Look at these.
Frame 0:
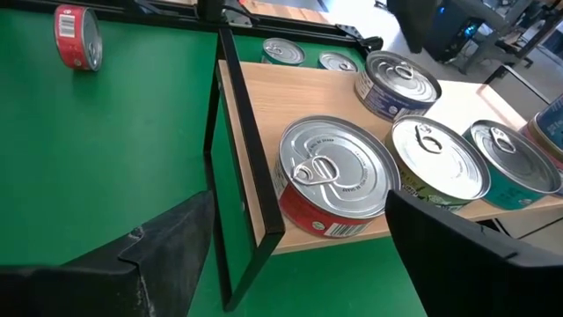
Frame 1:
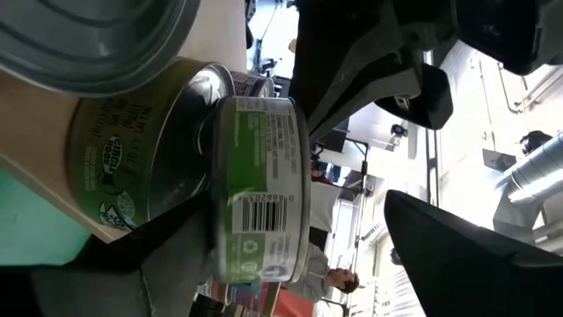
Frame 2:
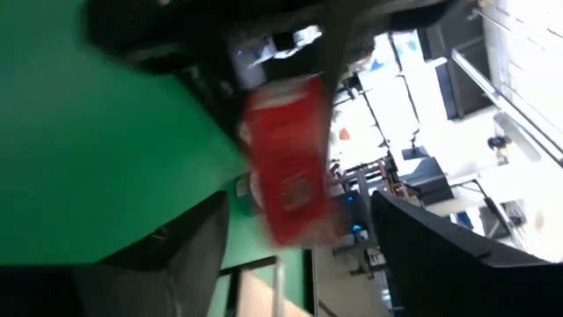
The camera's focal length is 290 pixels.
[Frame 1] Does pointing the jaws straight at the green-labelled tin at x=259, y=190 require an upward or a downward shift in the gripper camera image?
Up.

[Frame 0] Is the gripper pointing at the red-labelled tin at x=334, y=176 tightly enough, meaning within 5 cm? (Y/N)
Y.

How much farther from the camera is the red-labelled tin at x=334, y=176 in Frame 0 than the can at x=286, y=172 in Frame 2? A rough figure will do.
7 cm.

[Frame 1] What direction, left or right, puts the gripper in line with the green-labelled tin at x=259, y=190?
Left.

